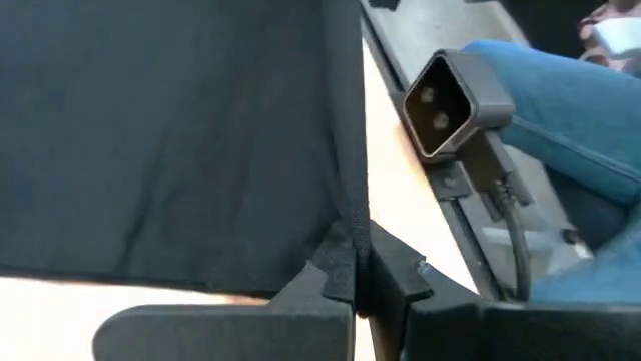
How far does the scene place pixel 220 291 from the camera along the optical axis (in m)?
0.138

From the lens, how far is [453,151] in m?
0.182

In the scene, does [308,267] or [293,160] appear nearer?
[308,267]

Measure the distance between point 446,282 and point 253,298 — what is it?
9.8 cm

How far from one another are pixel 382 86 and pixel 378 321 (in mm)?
185

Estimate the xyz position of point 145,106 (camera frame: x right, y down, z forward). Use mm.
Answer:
(-92, -40, 168)

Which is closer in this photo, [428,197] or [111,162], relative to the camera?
[111,162]

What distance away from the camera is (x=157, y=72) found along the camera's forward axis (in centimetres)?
17.8

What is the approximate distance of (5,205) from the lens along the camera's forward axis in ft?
0.443

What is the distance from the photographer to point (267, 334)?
0.116 feet

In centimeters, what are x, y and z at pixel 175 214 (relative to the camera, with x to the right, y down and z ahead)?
(-6.7, 1.4, 14.7)

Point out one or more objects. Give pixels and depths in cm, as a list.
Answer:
- towel (171, 130): 16.4 cm

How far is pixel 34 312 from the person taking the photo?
12.6 cm

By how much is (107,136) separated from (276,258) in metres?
0.103

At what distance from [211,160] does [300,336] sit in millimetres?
139

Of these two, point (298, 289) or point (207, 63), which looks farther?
point (207, 63)

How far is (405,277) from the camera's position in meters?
0.066

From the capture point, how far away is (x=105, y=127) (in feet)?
0.522
